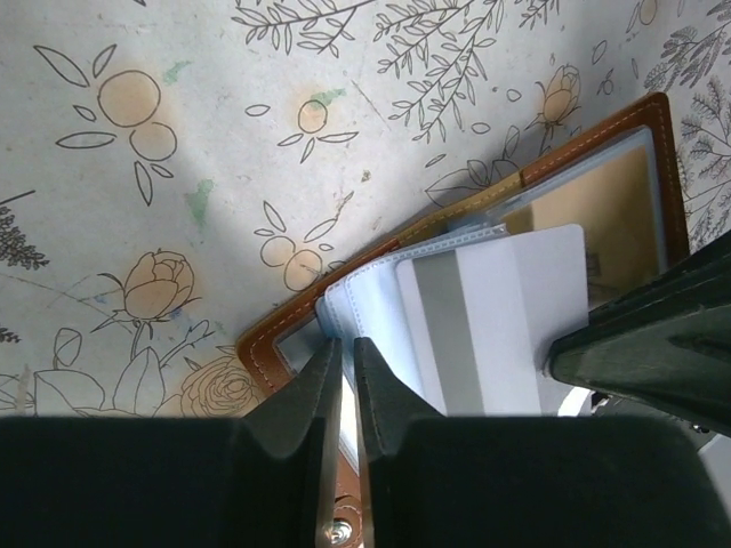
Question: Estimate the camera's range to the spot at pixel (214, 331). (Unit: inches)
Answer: 5.2

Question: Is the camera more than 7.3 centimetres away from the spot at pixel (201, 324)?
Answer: yep

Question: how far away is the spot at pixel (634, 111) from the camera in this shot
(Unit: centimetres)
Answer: 16.0

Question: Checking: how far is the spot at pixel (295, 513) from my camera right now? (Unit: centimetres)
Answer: 6.2

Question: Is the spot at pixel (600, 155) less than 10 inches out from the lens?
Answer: yep

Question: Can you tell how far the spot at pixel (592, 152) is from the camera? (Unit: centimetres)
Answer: 16.1

